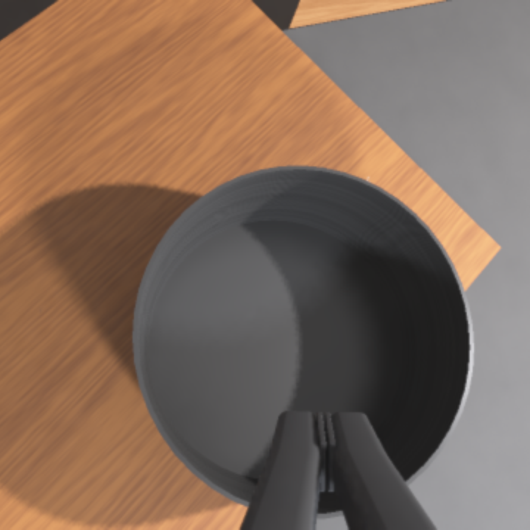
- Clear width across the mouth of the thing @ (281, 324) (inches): 7
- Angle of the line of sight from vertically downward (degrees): 17
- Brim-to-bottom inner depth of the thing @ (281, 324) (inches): 3
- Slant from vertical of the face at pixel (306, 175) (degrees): 2
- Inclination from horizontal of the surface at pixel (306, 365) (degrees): 0
